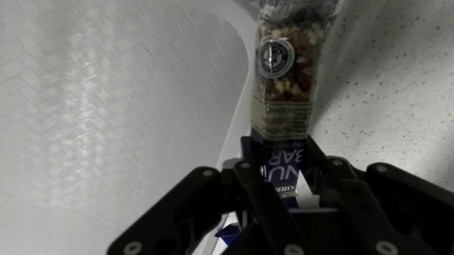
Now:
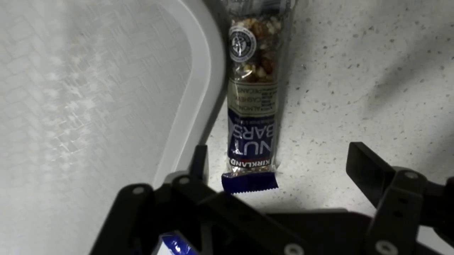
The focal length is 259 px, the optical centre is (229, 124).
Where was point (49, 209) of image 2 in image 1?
[111, 220]
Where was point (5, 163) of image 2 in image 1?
[72, 179]
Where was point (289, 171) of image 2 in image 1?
hidden
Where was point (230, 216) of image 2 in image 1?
on the gripper
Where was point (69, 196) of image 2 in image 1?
[130, 206]
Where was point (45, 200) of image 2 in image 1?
[108, 212]
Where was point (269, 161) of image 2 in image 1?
moved
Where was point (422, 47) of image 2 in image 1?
out of view
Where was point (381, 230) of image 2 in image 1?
on the gripper
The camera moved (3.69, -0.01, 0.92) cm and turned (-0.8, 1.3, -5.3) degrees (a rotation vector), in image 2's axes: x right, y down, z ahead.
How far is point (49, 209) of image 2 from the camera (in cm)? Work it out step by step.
Match in image 1: (111, 220)
Lens distortion: small
With the camera's turn undone = (111, 220) rotated by (0.8, -1.3, 5.3) degrees = (96, 205)
Shift in x = 96 - 49 = 47 px
Pixels from centre = 96 - 229 = -133 px
Depth = (focal length · move right - pixels from centre · move ahead) / shift = (259 · 3.69 - (-133) · 0.92) / 47 = (955.71 - (-122.36)) / 47 = 1078.07 / 47 = 22.9 cm
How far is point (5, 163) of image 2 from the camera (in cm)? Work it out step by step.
Match in image 1: (72, 179)
Lens distortion: small
With the camera's turn undone = (72, 179) rotated by (0.8, -1.3, 5.3) degrees = (60, 161)
Shift in x = 60 - 5 = 55 px
Pixels from centre = 60 - 229 = -169 px
Depth = (focal length · move right - pixels from centre · move ahead) / shift = (259 · 3.69 - (-169) · 0.92) / 55 = (955.71 - (-155.48)) / 55 = 1111.19 / 55 = 20.2 cm
